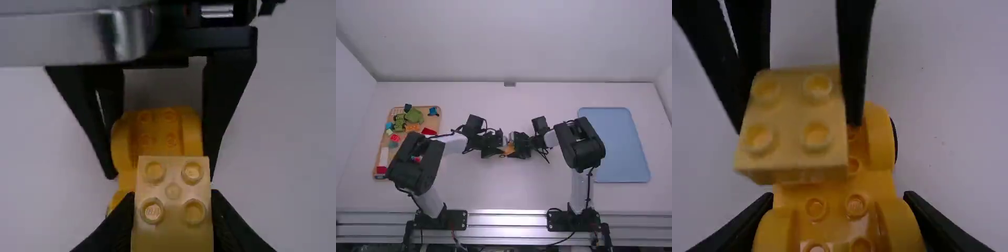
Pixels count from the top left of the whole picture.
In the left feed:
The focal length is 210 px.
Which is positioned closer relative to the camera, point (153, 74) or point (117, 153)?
point (117, 153)

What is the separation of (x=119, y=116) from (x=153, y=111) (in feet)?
0.10

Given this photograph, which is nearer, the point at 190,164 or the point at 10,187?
the point at 190,164

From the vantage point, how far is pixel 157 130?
12.7cm

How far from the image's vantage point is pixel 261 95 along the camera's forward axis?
0.546 ft

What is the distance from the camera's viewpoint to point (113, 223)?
0.06m

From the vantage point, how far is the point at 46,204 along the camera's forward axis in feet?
0.46

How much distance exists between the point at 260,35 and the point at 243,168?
0.13 m

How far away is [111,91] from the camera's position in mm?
137

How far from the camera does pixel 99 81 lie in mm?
116

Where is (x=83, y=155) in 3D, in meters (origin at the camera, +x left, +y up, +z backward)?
(0.067, -0.021, -0.154)

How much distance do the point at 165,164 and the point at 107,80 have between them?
6.9 centimetres

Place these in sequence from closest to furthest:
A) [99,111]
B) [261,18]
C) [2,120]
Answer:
[99,111], [2,120], [261,18]

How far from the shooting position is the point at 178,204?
0.272 feet

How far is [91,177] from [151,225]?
0.274 ft

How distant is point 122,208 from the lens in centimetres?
7.4

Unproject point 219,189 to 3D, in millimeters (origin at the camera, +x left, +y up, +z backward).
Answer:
(-32, -43, -141)
